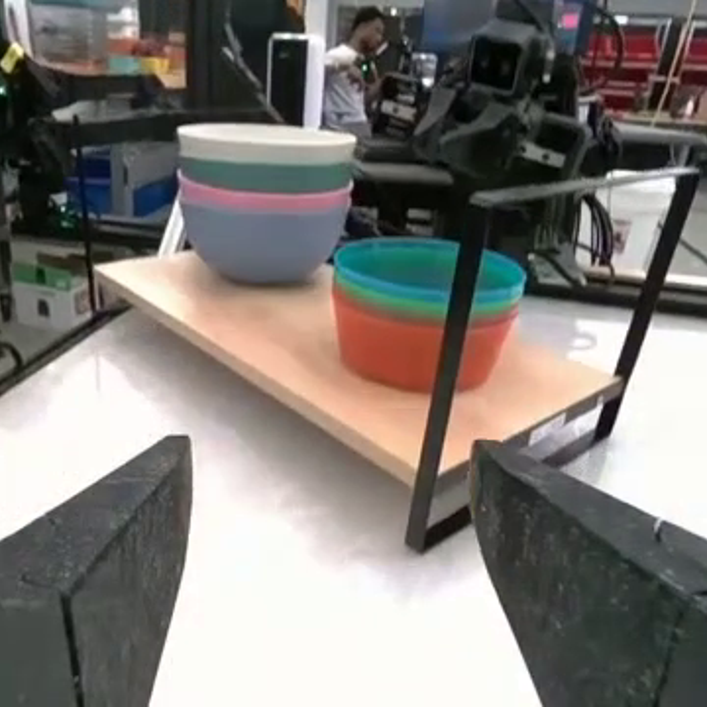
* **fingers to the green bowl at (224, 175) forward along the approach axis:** 0.411 metres
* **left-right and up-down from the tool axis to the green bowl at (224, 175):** 0.050 metres to the left and 0.017 metres up
